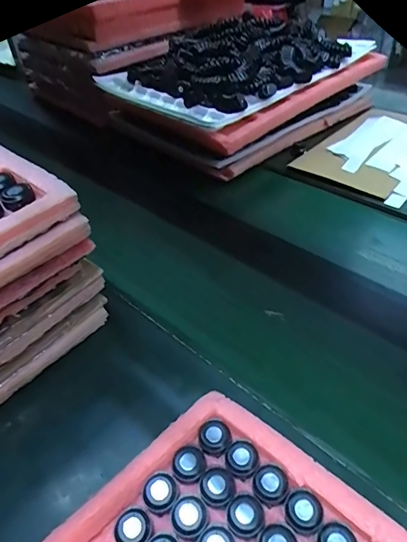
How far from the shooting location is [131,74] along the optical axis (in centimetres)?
90.8

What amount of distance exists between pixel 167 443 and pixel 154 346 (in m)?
0.182

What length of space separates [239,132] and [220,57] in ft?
0.583

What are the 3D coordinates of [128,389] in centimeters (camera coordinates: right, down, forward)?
(-9.3, 14.6, 51.2)

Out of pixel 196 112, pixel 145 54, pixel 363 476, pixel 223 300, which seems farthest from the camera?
pixel 145 54

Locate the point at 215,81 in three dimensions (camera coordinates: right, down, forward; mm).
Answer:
(21, -338, 742)

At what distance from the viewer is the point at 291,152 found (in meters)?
0.825

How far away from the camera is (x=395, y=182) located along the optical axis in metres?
0.712

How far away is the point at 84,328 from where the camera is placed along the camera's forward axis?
484mm

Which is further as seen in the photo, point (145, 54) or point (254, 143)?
point (145, 54)

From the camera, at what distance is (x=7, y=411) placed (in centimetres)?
44.2

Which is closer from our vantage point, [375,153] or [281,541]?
[281,541]

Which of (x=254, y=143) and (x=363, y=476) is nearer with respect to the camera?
(x=363, y=476)

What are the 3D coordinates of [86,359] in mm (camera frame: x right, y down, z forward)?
(-138, 105, 492)

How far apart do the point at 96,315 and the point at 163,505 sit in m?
0.229

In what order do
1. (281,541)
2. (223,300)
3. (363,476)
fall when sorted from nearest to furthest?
(281,541), (363,476), (223,300)

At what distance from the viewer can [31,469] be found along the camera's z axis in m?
0.451

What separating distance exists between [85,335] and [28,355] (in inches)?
2.68

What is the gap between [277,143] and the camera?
2.718 feet

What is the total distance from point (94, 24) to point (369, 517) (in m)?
0.960

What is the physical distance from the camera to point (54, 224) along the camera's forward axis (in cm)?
38.1

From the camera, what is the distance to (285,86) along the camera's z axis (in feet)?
2.557

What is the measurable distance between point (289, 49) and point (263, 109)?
0.163 metres
